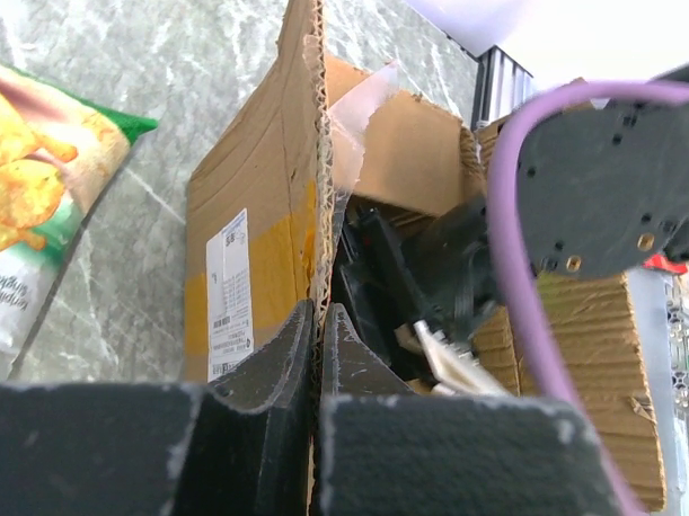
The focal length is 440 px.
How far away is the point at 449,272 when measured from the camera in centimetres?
22.4

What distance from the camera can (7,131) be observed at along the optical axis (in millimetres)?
238

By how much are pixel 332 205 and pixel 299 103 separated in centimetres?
5.3

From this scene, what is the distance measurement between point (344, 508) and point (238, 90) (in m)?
0.44

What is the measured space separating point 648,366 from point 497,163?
2.524 feet

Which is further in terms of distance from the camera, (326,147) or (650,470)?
(650,470)

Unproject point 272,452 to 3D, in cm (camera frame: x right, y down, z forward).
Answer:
(-0.8, 2.3, 5.1)

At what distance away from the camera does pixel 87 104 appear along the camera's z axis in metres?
0.28

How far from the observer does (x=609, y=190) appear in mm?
141

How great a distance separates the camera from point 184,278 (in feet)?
1.16

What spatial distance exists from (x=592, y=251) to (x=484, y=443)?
130 mm

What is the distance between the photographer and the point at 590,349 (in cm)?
25.7

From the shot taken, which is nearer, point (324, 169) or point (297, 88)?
point (324, 169)

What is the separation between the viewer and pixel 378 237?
0.24m

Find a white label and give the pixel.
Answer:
(229, 291)

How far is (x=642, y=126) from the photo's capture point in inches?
5.44

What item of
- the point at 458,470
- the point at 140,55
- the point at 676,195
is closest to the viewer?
the point at 458,470

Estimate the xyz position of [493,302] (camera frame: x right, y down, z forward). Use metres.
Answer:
(0.077, 0.023, 0.228)
